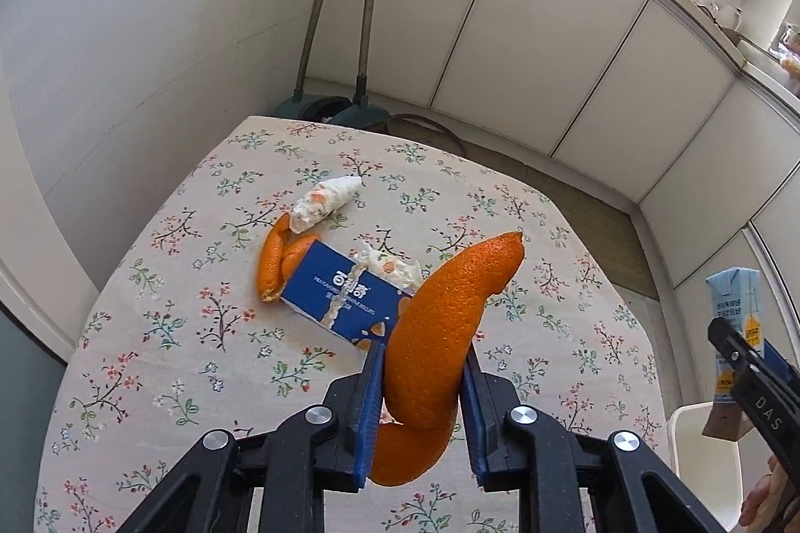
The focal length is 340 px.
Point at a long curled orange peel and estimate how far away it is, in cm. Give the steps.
Location: (439, 327)
Opposite edges: (391, 334), (464, 364)
Size in pixels = sqrt((464 - 391)^2 + (364 - 334)^2) = 79 px
True size ≈ 2.6 cm
Depth = focal length * true size / size in pixels = 340 * 2.6 / 79 = 11.2 cm
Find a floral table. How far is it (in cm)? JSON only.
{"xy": [203, 349], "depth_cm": 21.5}
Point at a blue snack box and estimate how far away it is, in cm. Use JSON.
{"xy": [346, 296], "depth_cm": 25.4}
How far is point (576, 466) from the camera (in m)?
0.062
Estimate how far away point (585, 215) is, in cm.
99.8
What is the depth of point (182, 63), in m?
0.341
